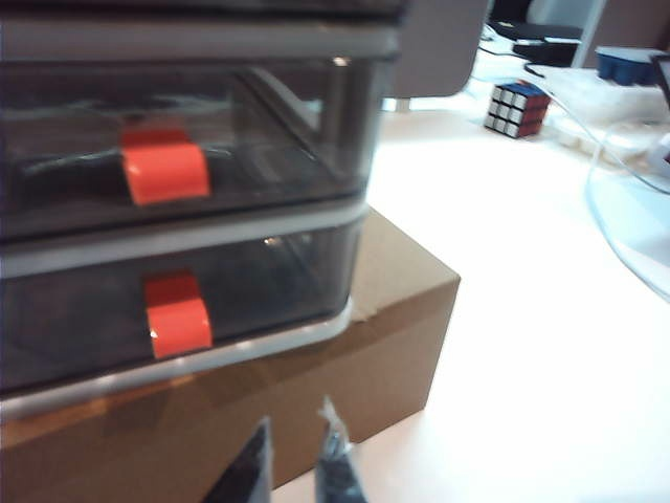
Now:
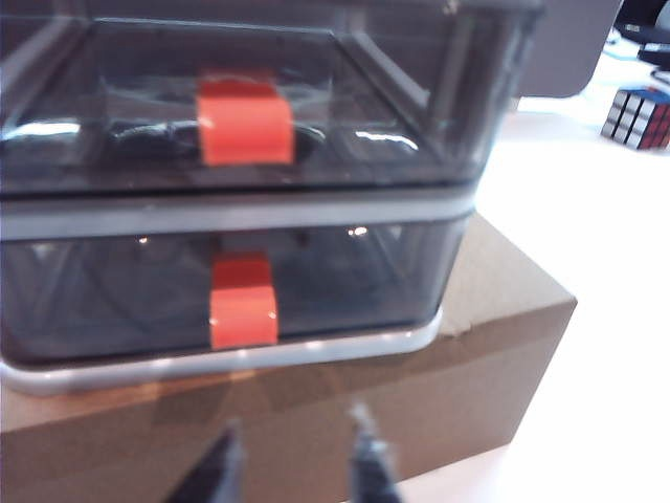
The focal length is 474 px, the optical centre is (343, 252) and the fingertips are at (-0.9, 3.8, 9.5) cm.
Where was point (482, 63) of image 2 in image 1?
[356, 97]
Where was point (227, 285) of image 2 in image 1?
[160, 302]
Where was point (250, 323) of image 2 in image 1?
[187, 332]
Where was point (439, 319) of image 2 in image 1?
[349, 308]
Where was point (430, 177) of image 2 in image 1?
[327, 191]
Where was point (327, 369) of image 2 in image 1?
[258, 364]
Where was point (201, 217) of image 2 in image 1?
[133, 246]
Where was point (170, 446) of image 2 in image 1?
[122, 454]
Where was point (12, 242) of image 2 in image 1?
out of view
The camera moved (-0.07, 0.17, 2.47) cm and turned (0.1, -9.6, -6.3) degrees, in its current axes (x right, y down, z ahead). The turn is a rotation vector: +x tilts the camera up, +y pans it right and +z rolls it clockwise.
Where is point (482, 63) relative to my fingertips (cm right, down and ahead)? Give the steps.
Same point in image 1: (356, 97)
Lens distortion: small
Without the rotation = (356, 97) rotated by (-0.1, 9.6, 6.3) degrees = (454, 101)
Shift in y = 101 - 63 = 38 px
Pixels from centre = 101 - 252 = -151 px
Depth = (focal length * move down - pixels from centre * move ahead) / shift = (474 * 0.17 - (-151) * 2.47) / 38 = (80.58 - (-372.97)) / 38 = 453.55 / 38 = 11.9 cm
Right of the camera = (x - centre x) * depth / focal length = (482 - 343) * 11.9 / 474 = 3.5 cm
Down from the camera = (y - centre y) * depth / focal length = (63 - 252) * 11.9 / 474 = -4.7 cm
From the fingertips = (right, down, depth) - fingertips = (3.5, -4.7, 11.9) - (-0.9, 3.8, 9.5) = (4.4, -8.5, 2.4) cm
Between the fingers? no
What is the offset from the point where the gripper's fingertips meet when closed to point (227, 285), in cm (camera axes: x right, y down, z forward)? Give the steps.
Same point in image 1: (160, 302)
Lens distortion: small, but there's too little parallax to triangulate reliably
Depth by eye: about 12.5 cm
Right of the camera = (x - centre x) * depth / focal length = (227 - 343) * 12.5 / 474 = -3.1 cm
Down from the camera = (y - centre y) * depth / focal length = (285 - 252) * 12.5 / 474 = 0.9 cm
From the fingertips = (right, down, depth) - fingertips = (-3.1, 0.9, 12.5) - (-0.9, 3.8, 9.5) = (-2.2, -2.9, 3.0) cm
Between the fingers? no
